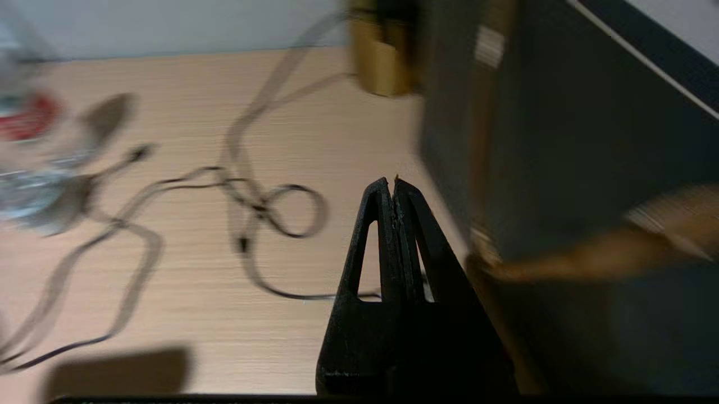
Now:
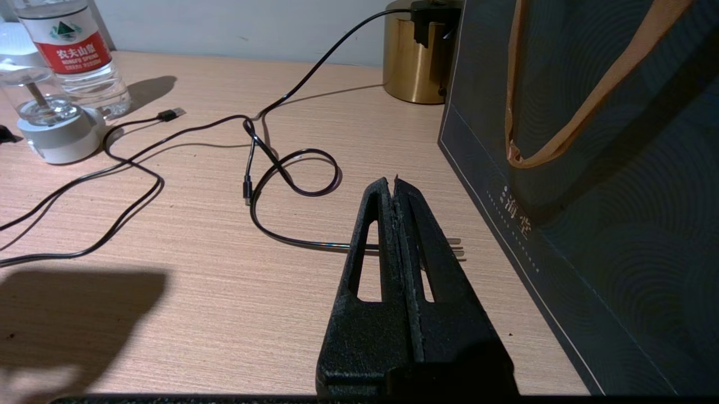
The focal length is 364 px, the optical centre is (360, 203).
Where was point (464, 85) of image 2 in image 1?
[434, 118]
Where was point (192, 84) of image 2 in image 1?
[152, 101]
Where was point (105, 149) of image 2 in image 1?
[87, 208]
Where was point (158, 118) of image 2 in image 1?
[128, 158]
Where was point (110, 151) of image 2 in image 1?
[92, 210]
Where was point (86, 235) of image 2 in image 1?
[106, 315]
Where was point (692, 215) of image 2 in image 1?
[626, 347]
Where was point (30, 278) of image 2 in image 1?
[71, 368]
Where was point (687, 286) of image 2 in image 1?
[621, 386]
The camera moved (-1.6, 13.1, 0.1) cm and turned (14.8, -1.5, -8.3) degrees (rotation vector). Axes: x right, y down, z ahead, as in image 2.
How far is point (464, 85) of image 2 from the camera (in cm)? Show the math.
Match in image 1: (434, 118)
Lens distortion: small
Corrected for the turn = (434, 118) rotated by (-14.8, 1.5, 8.3) degrees = (447, 225)
Parallax in y = 225 - 85 = 140 px
Pixels from centre = 225 - 203 = 22 px
Depth = (focal length * move down - pixels from centre * move ahead) / parallax = (364 * 13.1 - 22 * 0.1) / 140 = (4768.4 - 2.2) / 140 = 4766.2 / 140 = 34.0 cm
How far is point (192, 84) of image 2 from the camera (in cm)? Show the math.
Match in image 1: (152, 101)
Lens distortion: small
Corrected for the turn = (152, 101) rotated by (-14.8, 1.5, 8.3) degrees = (183, 172)
Parallax in y = 172 - 84 = 88 px
Pixels from centre = 172 - 203 = -31 px
Depth = (focal length * move down - pixels from centre * move ahead) / parallax = (364 * 13.1 - (-31) * 0.1) / 88 = (4768.4 - (-3.1)) / 88 = 4771.5 / 88 = 54.2 cm
